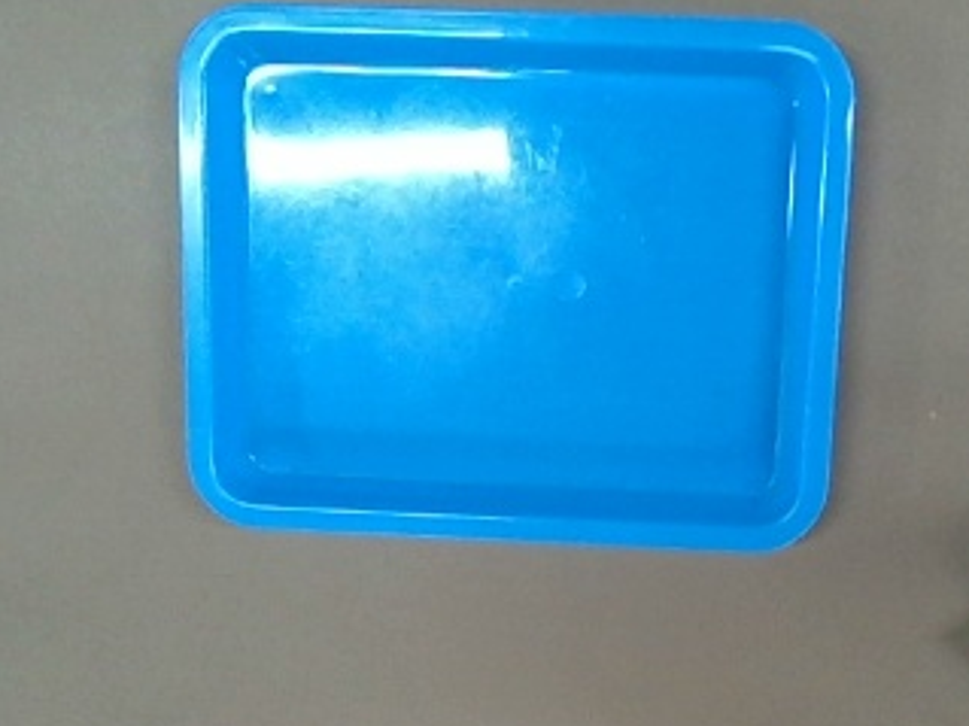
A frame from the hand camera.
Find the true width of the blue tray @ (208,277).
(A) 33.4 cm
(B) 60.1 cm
A

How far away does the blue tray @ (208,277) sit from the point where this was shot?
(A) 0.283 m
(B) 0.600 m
B

